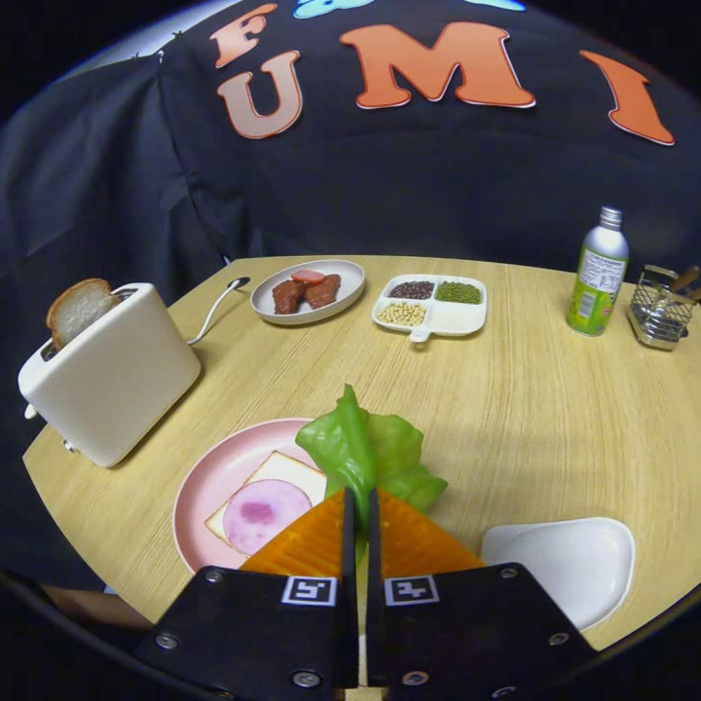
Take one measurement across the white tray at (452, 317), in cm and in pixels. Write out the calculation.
Real span ≈ 16.7 cm
Edge pixels: (372, 308), (487, 308)
Span in pixels = 487 - 372 = 115 px
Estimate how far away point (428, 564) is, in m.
0.078
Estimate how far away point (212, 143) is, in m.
0.696
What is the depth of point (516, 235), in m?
0.556
